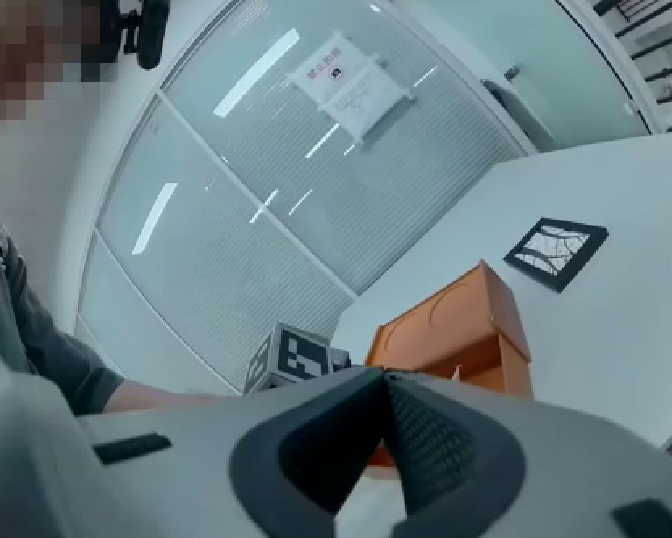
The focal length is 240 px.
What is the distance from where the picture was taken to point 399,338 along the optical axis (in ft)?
1.286

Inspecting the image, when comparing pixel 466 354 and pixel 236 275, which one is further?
pixel 236 275

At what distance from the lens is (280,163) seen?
1.086m

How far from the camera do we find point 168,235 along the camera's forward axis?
1323mm

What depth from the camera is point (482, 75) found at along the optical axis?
1.562m

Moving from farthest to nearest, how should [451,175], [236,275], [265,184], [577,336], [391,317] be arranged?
[236,275] → [265,184] → [451,175] → [391,317] → [577,336]

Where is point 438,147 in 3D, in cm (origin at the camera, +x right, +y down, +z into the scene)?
(44.3, -53.8, 93.0)

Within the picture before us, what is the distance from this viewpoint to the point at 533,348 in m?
0.226

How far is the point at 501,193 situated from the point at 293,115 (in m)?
0.949

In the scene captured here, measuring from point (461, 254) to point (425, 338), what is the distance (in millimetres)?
335

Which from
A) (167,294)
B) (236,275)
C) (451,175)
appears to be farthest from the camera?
(167,294)

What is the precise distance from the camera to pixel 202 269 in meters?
1.332

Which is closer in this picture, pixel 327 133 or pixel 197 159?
pixel 327 133

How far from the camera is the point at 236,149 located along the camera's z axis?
1.105m

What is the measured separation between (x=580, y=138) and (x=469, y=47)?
118.6cm

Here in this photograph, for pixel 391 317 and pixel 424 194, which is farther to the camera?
pixel 424 194

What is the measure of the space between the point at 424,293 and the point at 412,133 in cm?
75.0

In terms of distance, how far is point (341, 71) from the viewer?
0.899 metres

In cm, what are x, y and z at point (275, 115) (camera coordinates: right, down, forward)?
(-30.8, -71.0, 102.4)

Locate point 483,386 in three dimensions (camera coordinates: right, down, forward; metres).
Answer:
(0.171, 0.148, 0.247)

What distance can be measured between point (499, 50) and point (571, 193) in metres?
1.650

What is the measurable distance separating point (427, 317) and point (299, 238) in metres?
0.899

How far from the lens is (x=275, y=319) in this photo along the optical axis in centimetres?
133.0
